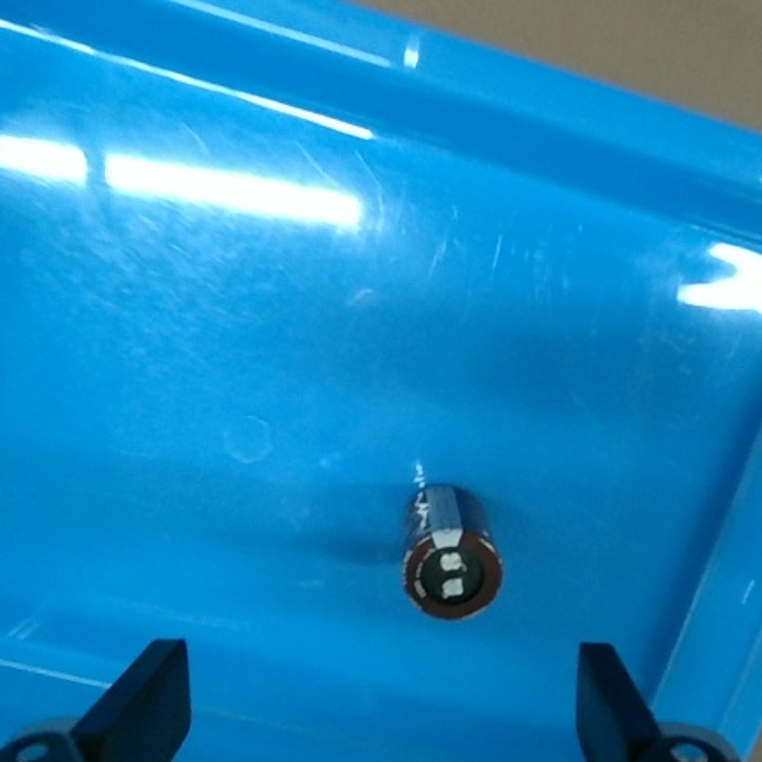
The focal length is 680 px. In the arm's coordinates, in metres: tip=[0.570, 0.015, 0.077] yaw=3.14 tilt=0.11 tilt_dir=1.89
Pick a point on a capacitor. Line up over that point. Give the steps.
Capacitor: pixel (451, 563)
Going straight down, the gripper lands at: (388, 556)
Error right in the image ≈ 0.020 m
Error up in the image ≈ 0.013 m
Image right, in the arm's axes = (cos(yaw), sin(yaw)) = (cos(3.14), sin(3.14)) = (-1.000, 0.002)
Image up, in the arm's axes = (-sin(yaw), cos(yaw)) = (-0.002, -1.000)
Move = error right × image right + error up × image up = 0.020 × (-1.000, 0.002) + 0.013 × (-0.002, -1.000) = (-0.020, -0.013) m
Goal = tip + move = (0.570, 0.015) + (-0.020, -0.013) = (0.550, 0.002) m
Distance to move = √((-0.020)² + (-0.013)²) = 0.024 m
Already lined up (within 0.02 m)? 0.024 ≥ 0.02, so no
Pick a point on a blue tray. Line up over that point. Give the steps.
Blue tray: pixel (222, 275)
Going straight down, the gripper lands at: (388, 556)
Error right in the image ≈ -0.051 m
Error up in the image ≈ 0.100 m
Image right, in the arm's axes = (cos(yaw), sin(yaw)) = (cos(3.14), sin(3.14)) = (-1.000, 0.002)
Image up, in the arm's axes = (-sin(yaw), cos(yaw)) = (-0.002, -1.000)
Move = error right × image right + error up × image up = -0.051 × (-1.000, 0.002) + 0.100 × (-0.002, -1.000) = (0.051, -0.100) m
Goal = tip + move = (0.570, 0.015) + (0.051, -0.100) = (0.621, -0.085) m
Distance to move = √(0.051² + (-0.100)²) = 0.112 m
Already lined up (within 0.02 m)? 0.112 ≥ 0.02, so no
